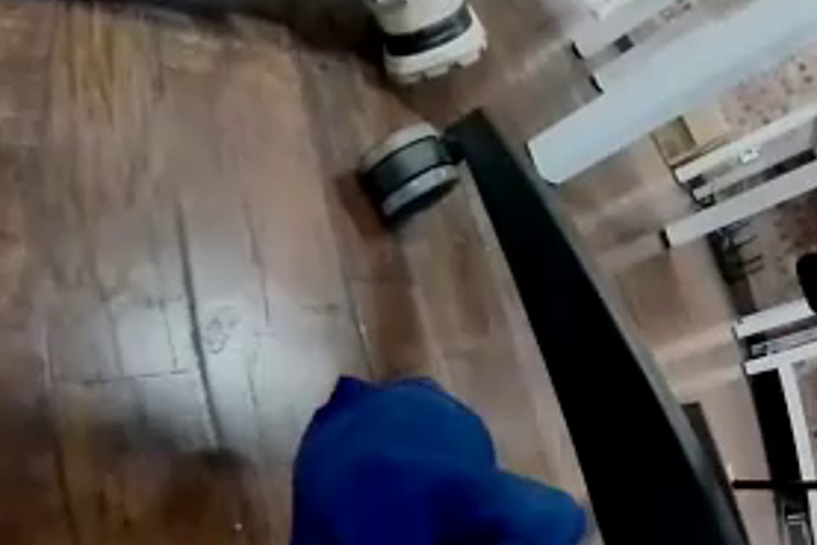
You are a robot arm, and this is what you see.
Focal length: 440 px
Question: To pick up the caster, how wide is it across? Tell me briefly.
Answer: The width across the caster works out to 6.1 centimeters.

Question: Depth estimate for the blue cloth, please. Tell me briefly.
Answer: The z-distance from the camera to the blue cloth is 9.4 centimeters.

